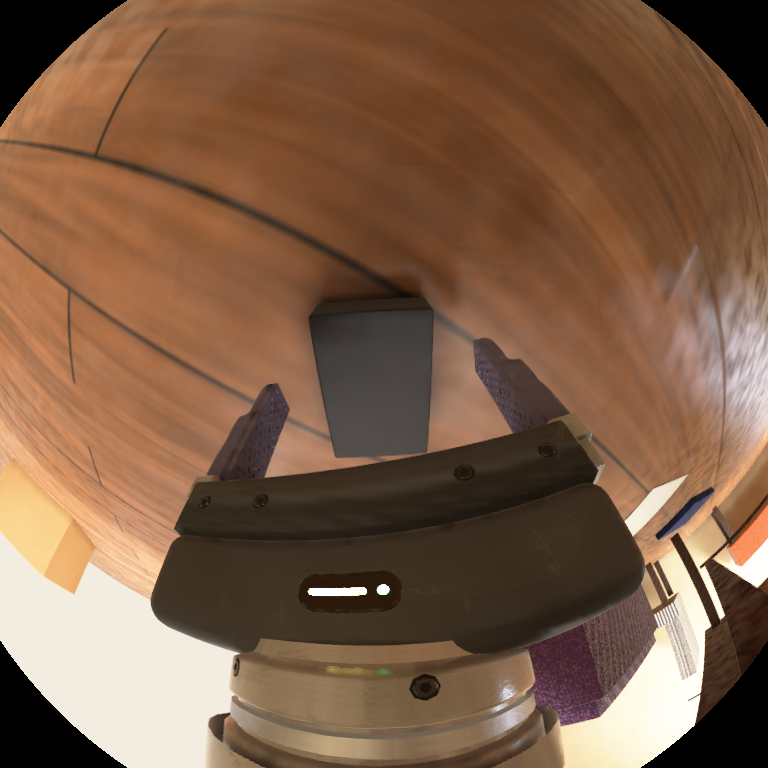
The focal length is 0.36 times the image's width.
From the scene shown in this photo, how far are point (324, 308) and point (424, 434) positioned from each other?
4.25 inches

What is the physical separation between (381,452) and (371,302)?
106 millimetres

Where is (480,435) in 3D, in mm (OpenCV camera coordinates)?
(85, 45, 233)

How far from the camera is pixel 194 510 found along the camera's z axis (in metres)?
0.06

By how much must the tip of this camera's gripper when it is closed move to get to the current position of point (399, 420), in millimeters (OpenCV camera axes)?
(15, 29, 33)

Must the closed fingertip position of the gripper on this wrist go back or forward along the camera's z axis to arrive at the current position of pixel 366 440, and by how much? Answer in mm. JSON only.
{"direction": "forward", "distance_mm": 41}

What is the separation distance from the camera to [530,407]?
0.09 metres

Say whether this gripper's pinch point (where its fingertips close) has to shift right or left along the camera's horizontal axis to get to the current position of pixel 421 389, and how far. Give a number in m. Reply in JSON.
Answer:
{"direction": "right", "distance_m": 0.028}

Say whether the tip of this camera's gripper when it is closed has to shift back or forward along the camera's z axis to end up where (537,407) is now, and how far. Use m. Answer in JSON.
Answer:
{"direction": "back", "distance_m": 0.067}

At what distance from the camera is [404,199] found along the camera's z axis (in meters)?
0.14

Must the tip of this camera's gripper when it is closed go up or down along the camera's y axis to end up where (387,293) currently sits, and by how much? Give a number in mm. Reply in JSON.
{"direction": "up", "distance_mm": 53}

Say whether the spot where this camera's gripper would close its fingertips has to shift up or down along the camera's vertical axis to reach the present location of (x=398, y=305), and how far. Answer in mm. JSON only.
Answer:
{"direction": "up", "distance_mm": 40}

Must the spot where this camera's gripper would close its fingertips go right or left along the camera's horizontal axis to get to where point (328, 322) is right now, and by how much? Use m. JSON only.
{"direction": "left", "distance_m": 0.026}

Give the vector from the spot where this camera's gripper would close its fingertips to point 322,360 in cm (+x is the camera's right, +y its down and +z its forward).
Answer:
(-3.1, -1.0, 0.8)

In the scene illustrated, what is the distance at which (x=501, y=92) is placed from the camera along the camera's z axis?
0.09m

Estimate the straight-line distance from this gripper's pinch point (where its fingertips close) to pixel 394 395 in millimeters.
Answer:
27

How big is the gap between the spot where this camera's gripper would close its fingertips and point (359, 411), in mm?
37

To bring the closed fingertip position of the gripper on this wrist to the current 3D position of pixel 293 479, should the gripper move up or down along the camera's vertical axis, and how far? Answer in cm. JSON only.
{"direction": "down", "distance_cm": 2.9}

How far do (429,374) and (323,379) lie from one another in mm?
65

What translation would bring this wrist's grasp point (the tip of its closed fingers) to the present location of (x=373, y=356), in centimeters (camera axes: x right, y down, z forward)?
(-0.1, -1.2, 0.8)
